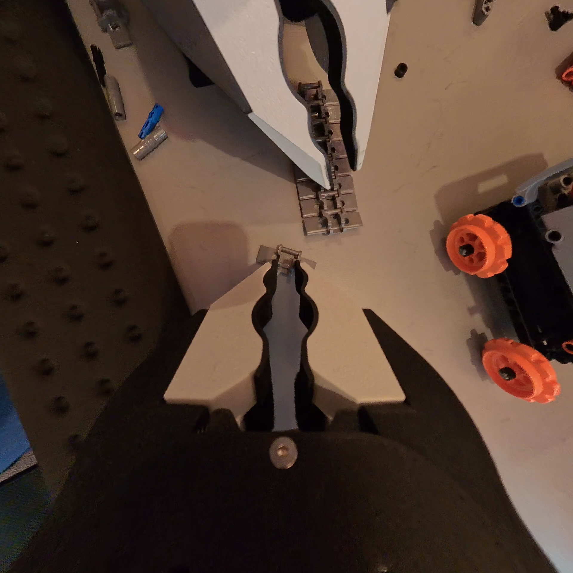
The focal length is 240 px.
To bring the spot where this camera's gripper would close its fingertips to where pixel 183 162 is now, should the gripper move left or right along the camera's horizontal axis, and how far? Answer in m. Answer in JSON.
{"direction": "left", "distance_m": 0.067}

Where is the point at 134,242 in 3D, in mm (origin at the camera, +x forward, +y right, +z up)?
(137, -86, 25)

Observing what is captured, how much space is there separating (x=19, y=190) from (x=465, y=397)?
11.80 inches

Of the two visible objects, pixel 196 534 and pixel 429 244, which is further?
pixel 429 244

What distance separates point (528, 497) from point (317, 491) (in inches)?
9.31

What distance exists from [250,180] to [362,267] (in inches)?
3.76

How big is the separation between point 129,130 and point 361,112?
5.60 inches

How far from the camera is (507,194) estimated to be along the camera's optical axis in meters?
0.176

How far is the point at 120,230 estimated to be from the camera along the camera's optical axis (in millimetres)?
134

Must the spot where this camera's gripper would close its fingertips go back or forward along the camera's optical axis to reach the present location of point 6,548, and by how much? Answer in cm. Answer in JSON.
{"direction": "forward", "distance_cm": 11.0}

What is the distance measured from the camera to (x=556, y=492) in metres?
0.172

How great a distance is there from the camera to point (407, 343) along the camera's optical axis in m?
0.080

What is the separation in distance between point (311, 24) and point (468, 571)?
0.664ft

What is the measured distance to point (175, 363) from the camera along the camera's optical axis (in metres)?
0.072

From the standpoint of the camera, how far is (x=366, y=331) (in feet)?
0.278

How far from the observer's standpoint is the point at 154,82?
15.6 centimetres

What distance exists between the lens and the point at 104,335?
0.427ft

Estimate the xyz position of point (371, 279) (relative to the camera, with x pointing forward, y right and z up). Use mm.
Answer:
(166, 58, 5)

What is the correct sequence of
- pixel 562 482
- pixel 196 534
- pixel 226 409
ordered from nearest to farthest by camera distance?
pixel 196 534
pixel 226 409
pixel 562 482

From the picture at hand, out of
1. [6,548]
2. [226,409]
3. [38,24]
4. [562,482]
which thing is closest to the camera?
[226,409]

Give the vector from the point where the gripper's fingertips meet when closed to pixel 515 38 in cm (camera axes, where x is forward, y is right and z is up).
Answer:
(2.7, 17.0, 17.0)

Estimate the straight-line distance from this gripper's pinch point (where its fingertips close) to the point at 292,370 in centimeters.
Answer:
7.1

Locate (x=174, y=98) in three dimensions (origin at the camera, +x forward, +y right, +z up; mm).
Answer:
(157, -73, 123)

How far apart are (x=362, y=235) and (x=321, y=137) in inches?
2.76

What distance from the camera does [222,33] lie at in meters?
0.087

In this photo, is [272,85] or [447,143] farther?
[447,143]
